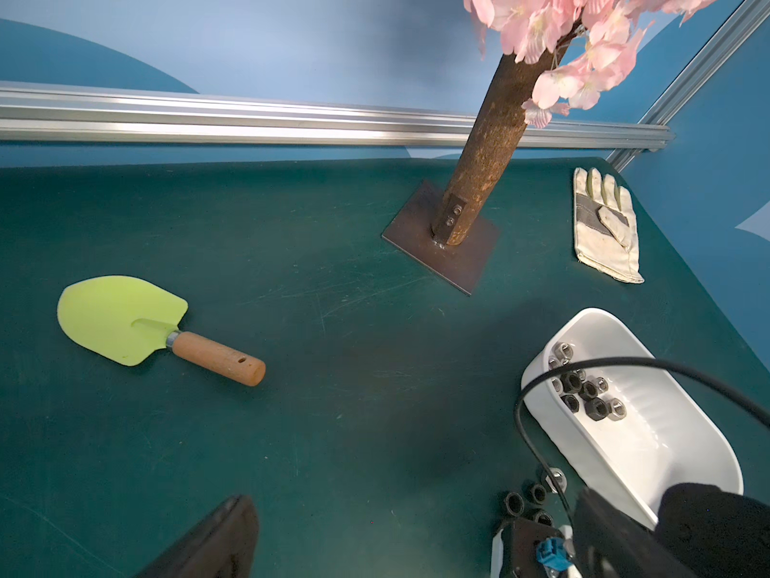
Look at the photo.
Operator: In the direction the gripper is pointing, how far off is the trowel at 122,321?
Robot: 0.191 m
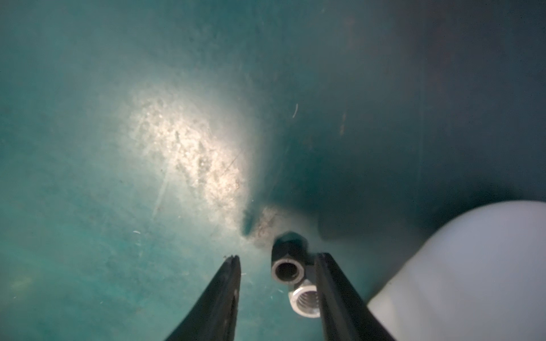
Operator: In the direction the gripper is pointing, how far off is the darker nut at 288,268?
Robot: 0.007 m
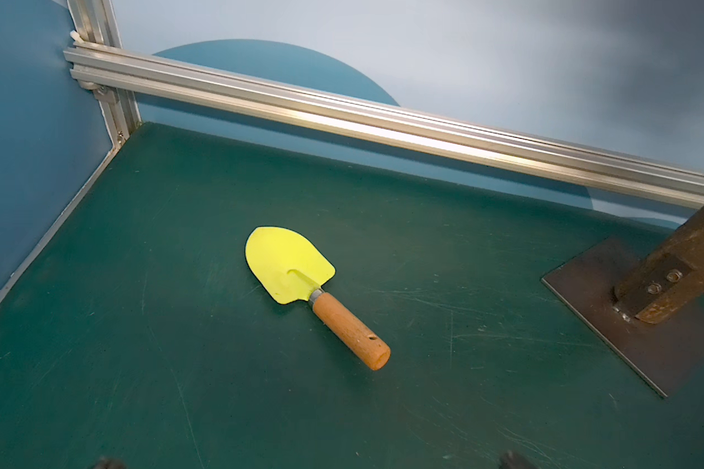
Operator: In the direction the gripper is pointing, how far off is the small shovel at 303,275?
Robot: 0.253 m
